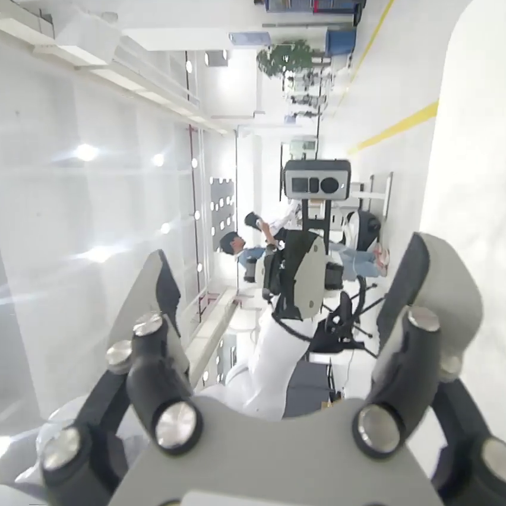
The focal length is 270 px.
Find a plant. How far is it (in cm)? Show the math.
Position in the image: (287, 57)
Endpoints: (257, 66), (314, 50)
Apparent size = √((314 - 257)² + (66 - 50)²) = 59 px
Actual size ≈ 118.9 cm
Depth = focal length × actual size / apparent size = 270 × 118.9 / 59 = 544.1 cm
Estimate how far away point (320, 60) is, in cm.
534.9
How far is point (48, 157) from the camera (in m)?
4.026
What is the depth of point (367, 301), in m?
3.034
